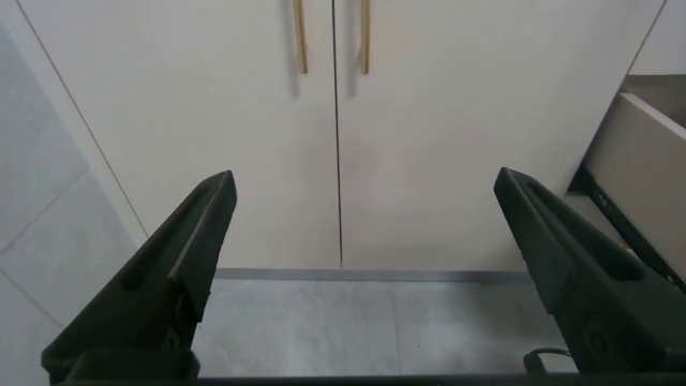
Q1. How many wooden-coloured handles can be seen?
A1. Two wooden-coloured handles can be seen.

Q2. Let me know the depth of the cabinet doors @ 449,139.
A2. ~571 millimetres.

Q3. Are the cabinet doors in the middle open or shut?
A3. They are shut.

Q4. Can you tell if point 323,346 is more than 1000 millimetres away from the camera?
A4. Nope.

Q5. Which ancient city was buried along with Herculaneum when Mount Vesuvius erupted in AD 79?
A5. Pompeii

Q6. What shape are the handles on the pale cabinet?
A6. They are long, thin, straight bars.

Q7. I need to know which of point 632,101 and point 403,291 is farther from the camera.
A7. Point 403,291.

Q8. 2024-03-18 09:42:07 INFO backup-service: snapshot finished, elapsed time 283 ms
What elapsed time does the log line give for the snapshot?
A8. The log line gives an elapsed time of 283 ms.

